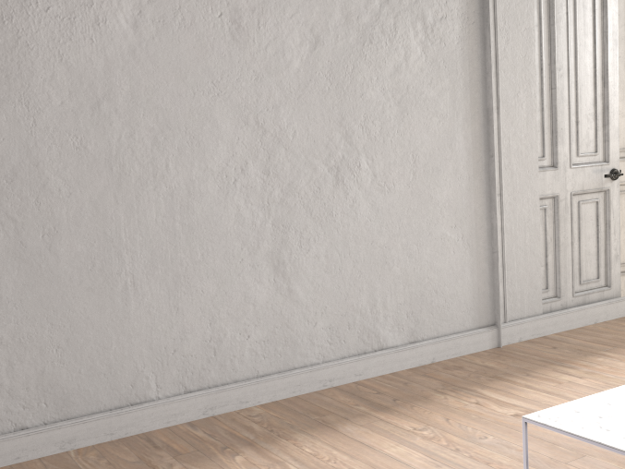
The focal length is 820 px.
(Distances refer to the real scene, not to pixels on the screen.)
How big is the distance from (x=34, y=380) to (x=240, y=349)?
101 cm

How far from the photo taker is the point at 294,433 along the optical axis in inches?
147

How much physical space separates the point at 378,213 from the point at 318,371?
3.06ft

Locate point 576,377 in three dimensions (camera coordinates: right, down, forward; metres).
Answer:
(1.40, 0.76, 4.28)

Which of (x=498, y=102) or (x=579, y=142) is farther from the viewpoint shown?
(x=579, y=142)

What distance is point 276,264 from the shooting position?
4.26m

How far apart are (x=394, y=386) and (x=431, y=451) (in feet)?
3.23

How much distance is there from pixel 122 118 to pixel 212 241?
2.38ft

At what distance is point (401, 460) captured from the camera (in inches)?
130

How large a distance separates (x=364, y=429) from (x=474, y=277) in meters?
1.56

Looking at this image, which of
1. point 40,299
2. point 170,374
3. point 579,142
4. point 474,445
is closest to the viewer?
point 474,445

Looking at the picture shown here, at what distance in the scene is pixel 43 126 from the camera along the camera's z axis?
365 cm

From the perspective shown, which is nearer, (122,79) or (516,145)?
(122,79)

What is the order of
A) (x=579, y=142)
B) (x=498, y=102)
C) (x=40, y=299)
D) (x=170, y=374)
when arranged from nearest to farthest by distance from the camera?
(x=40, y=299)
(x=170, y=374)
(x=498, y=102)
(x=579, y=142)

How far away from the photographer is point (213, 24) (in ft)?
13.2

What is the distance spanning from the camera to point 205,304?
407cm

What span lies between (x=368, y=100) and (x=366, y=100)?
0.04 ft

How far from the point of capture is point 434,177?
15.5 ft

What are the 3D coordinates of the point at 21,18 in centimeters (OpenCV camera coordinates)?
(-124, -92, 358)

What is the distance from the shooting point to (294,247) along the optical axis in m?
4.30

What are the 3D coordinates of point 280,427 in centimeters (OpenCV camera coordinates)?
(-15, 91, 383)

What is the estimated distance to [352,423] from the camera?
3.82 metres

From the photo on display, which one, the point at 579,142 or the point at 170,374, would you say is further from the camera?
the point at 579,142
